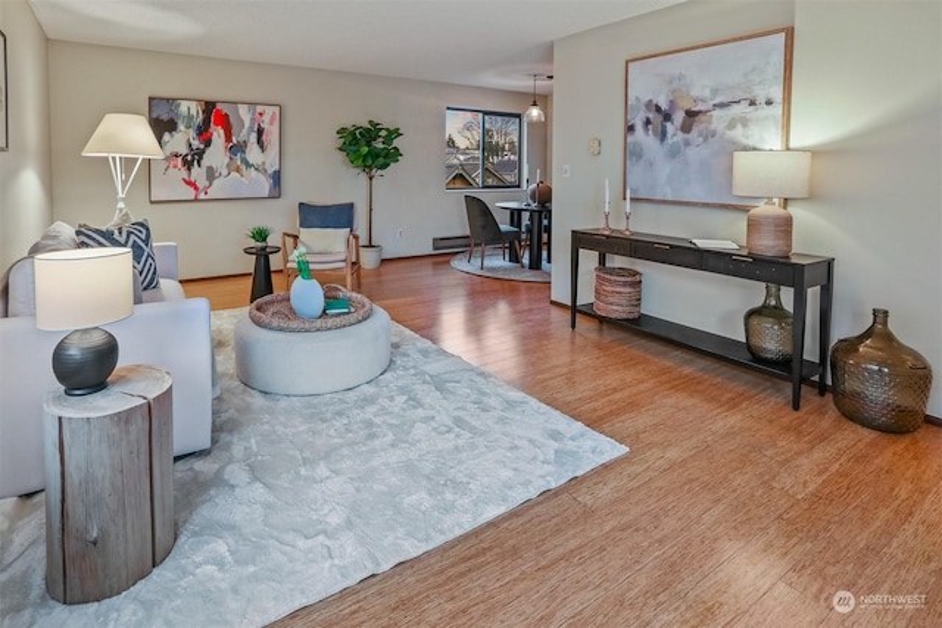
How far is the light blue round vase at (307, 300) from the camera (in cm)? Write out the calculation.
Endpoints: (307, 279), (307, 319)
Physical span ~ 23.4 cm
Span in the image = 319 - 279 = 40 px
Focal length ~ 580 px
Distance from the camera = focal length * physical span / span in the image = 580 * 23.4 / 40 = 339.3 cm
